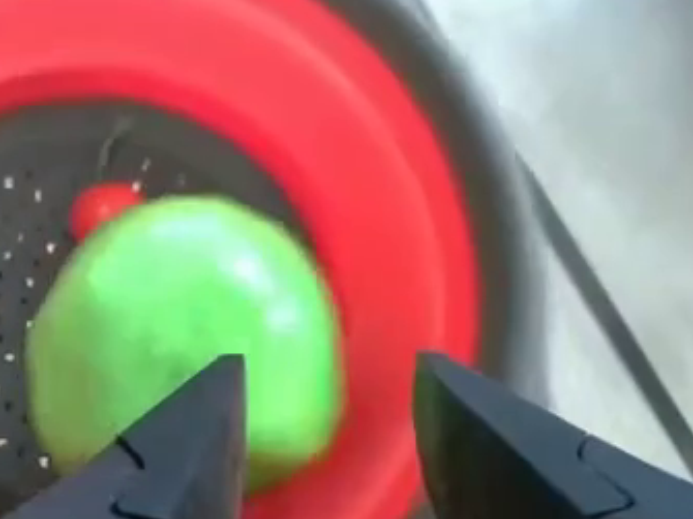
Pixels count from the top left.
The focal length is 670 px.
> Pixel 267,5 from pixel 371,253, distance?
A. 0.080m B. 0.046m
A. 0.080m
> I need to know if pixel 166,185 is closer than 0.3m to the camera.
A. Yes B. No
A. Yes
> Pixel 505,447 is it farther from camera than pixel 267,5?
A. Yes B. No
B. No
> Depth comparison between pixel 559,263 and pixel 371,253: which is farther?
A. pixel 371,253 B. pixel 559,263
B. pixel 559,263
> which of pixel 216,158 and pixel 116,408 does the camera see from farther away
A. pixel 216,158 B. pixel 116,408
A. pixel 216,158
